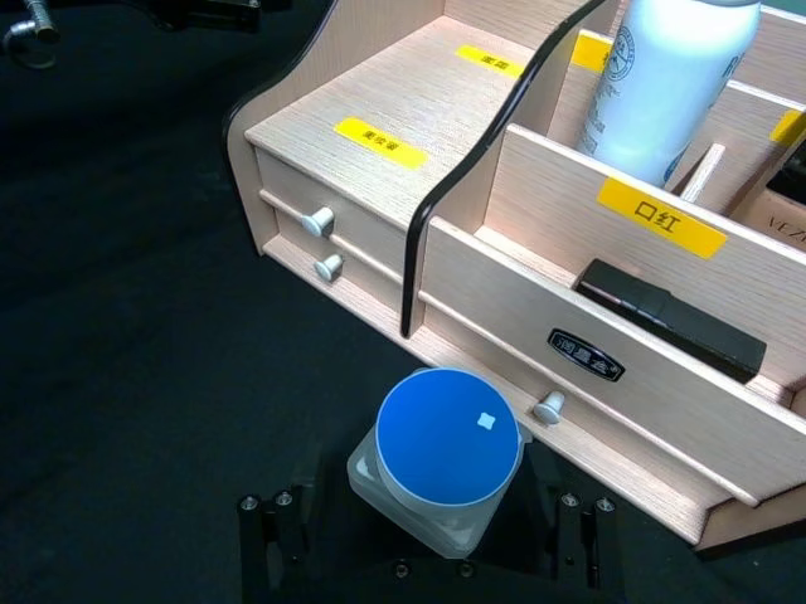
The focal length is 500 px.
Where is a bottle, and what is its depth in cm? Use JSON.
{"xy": [678, 49], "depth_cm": 16.6}
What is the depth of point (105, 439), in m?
0.231
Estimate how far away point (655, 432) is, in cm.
19.4
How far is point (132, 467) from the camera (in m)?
0.224
